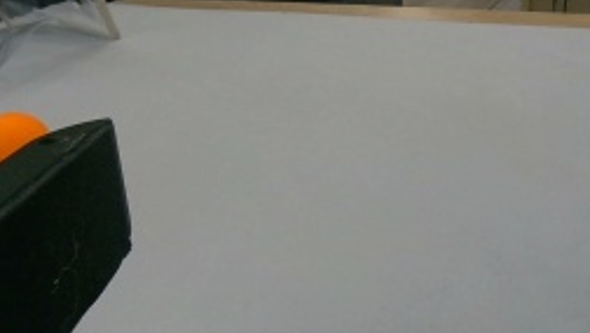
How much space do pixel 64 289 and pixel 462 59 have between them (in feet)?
1.102

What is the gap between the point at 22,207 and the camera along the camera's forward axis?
66 mm

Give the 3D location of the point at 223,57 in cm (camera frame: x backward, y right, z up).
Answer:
(-45.0, -6.1, 9.6)

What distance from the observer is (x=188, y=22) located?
563mm

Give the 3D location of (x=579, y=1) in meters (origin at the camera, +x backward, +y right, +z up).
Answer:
(-1.348, 0.804, 0.466)

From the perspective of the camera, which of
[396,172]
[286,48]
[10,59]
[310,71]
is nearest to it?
[396,172]

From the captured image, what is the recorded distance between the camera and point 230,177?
0.280 meters

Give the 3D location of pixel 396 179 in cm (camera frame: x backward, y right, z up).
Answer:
(-24.9, 5.1, -0.6)

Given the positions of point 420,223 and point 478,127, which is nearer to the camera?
point 420,223

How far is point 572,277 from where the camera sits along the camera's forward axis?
0.177 m

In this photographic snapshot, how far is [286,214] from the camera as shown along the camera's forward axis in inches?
9.56

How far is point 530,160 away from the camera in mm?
241

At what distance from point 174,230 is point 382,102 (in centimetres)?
15.5

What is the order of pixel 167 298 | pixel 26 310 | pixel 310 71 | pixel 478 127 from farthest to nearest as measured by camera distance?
pixel 310 71, pixel 478 127, pixel 167 298, pixel 26 310

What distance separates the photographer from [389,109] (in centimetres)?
31.4

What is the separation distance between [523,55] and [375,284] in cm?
23.6

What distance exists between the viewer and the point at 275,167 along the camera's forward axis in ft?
0.918

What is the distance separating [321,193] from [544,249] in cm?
10.4

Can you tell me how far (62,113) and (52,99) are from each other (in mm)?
38

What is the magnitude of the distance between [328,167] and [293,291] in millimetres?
87

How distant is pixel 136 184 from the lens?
11.46 inches

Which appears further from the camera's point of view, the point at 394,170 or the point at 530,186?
the point at 394,170

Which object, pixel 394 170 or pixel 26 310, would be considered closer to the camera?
pixel 26 310
